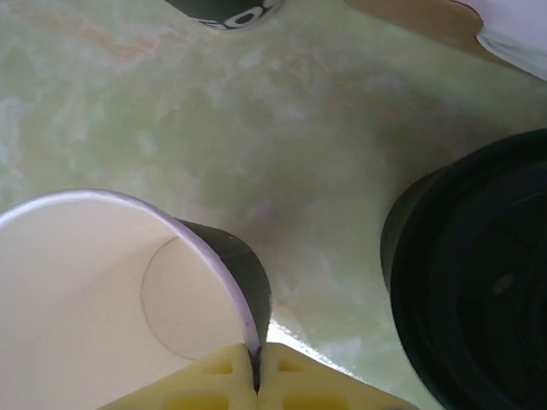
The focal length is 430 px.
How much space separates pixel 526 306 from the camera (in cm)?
12.4

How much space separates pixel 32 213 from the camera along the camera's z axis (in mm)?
97

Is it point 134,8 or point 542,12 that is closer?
point 542,12

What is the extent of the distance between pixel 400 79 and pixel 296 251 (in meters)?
0.106

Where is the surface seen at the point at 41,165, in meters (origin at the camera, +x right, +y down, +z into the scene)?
(-0.152, -0.026, 0.267)

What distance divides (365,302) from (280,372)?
0.161 m

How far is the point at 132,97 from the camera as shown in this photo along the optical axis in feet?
0.826

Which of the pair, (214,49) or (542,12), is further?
(214,49)

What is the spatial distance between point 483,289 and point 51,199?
0.393 ft

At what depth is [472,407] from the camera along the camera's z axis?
125 mm

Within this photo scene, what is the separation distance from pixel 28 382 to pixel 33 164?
0.185 m

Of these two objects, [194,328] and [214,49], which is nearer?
[194,328]

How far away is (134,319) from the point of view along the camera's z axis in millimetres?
175

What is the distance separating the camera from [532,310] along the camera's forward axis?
0.405 ft

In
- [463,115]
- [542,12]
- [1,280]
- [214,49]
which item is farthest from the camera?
[214,49]

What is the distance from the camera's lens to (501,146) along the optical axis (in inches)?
4.98

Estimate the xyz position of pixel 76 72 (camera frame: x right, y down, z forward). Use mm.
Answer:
(-124, -84, 258)

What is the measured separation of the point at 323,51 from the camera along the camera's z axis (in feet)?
0.749

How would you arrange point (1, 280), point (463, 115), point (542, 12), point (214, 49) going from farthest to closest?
point (214, 49) > point (463, 115) > point (542, 12) > point (1, 280)

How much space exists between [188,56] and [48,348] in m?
0.175

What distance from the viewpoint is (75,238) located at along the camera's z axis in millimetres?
123

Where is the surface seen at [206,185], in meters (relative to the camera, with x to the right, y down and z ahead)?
(-0.039, -0.011, 0.245)

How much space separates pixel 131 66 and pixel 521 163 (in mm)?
215
